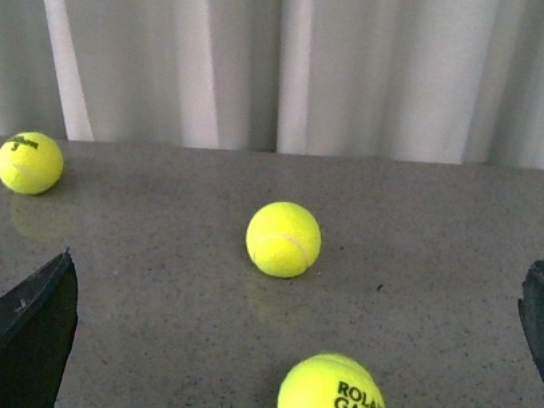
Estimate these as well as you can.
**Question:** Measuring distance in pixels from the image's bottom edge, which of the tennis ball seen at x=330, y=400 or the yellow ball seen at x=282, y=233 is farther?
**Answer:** the yellow ball

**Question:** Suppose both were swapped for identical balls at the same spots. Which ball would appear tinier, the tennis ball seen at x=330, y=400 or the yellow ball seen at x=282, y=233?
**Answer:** the yellow ball

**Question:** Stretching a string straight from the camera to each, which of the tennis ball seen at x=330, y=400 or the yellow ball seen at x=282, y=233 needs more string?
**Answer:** the yellow ball

